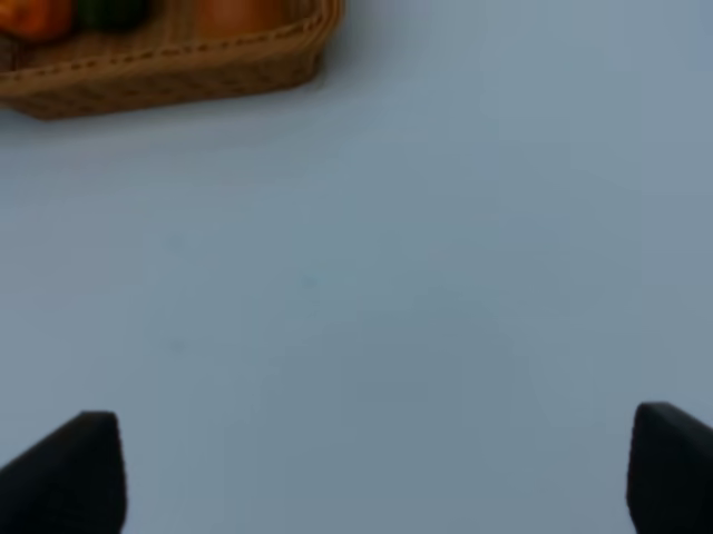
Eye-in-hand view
Is the tan basket at 157,61 less than 6.1 inches from the gripper's fingertips?
[1] No
[2] Yes

[1]

